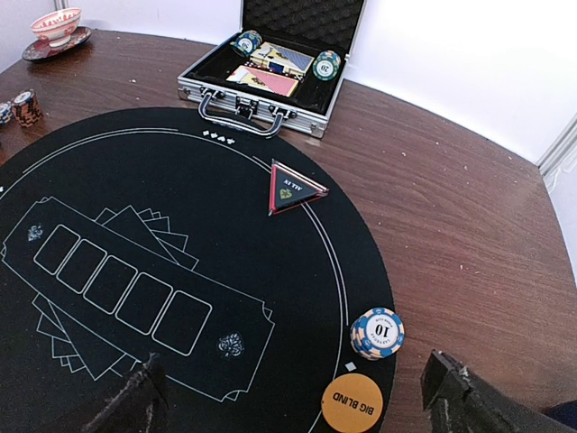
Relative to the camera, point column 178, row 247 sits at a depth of 0.251 m.
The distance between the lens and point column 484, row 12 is 0.348 m.
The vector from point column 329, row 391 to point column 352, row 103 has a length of 0.396 m.
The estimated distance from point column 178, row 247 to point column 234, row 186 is 0.087 m.
